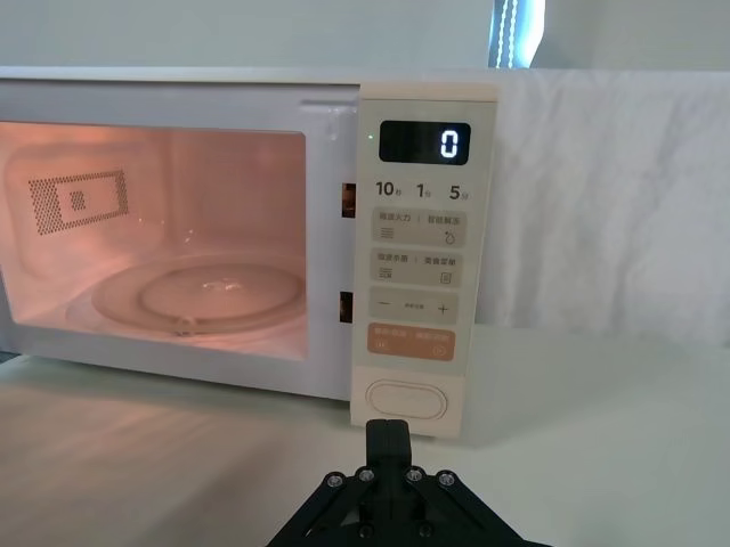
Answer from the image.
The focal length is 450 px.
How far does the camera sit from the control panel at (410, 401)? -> 31.9 centimeters
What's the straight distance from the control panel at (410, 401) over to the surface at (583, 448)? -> 14.2 centimeters
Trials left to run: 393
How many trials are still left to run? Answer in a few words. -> 393 trials
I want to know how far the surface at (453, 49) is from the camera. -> 71.5 centimeters
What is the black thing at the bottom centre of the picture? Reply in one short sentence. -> It is the robot's gripper.
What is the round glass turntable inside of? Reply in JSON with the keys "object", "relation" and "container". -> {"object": "glass turntable", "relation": "in", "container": "microwave"}
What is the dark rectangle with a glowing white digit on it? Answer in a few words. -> A digital display
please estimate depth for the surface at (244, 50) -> 76.5 centimeters
